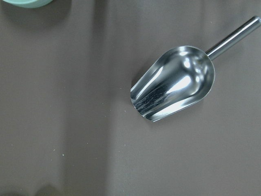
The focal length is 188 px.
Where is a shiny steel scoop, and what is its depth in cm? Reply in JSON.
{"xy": [175, 83], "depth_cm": 32.3}
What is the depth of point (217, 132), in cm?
34.6
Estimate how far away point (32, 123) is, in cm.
35.6
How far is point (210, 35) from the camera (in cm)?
34.4
